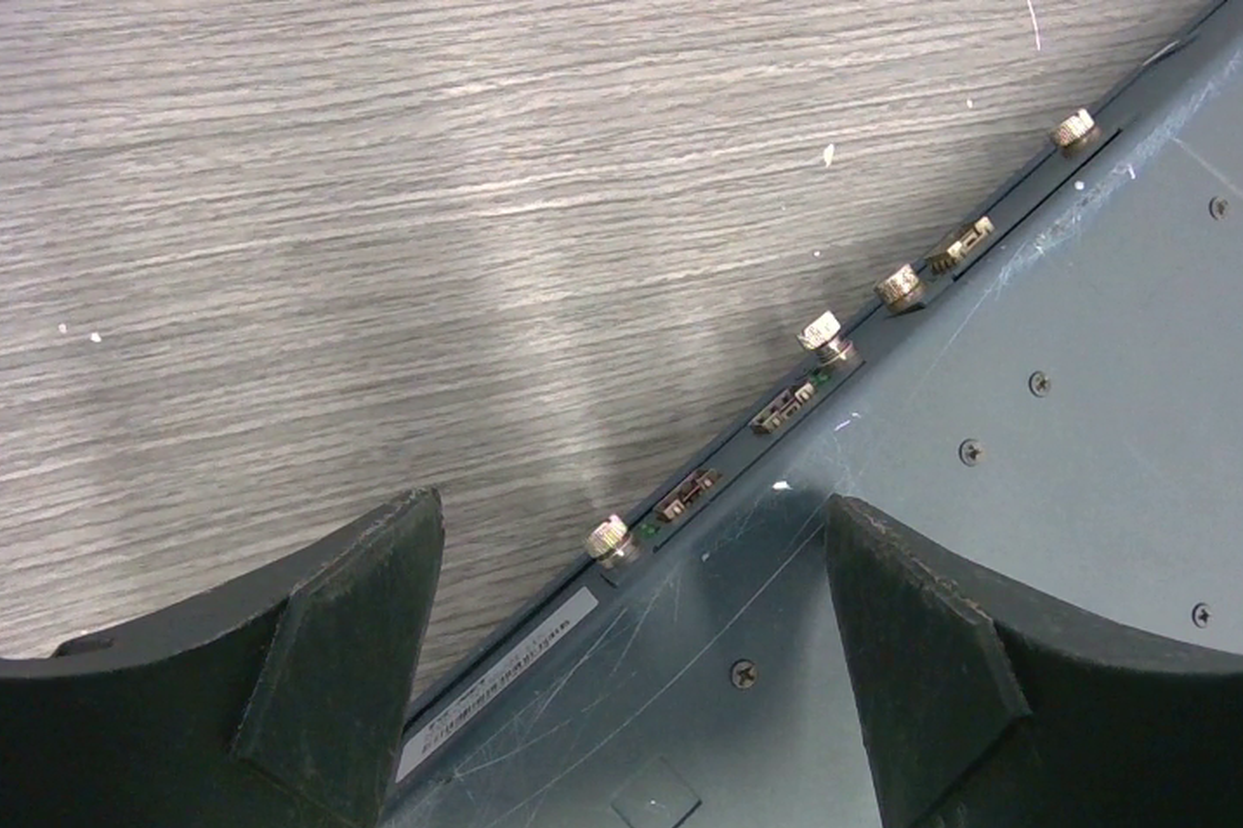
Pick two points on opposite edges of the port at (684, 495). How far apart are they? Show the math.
True size: about 1.7 cm
Opposite edges: (658, 519), (712, 471)
Size in the image = sqrt((712 - 658)^2 + (519 - 471)^2) = 72 px
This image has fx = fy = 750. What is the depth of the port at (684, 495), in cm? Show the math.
Depth = focal length * true size / size in the image = 750 * 1.7 / 72 = 17.7 cm
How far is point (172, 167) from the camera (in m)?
0.168
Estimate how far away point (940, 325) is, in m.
0.165
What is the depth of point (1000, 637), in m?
0.078
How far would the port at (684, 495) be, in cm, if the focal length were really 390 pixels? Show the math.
Depth = focal length * true size / size in the image = 390 * 1.7 / 72 = 9.2 cm
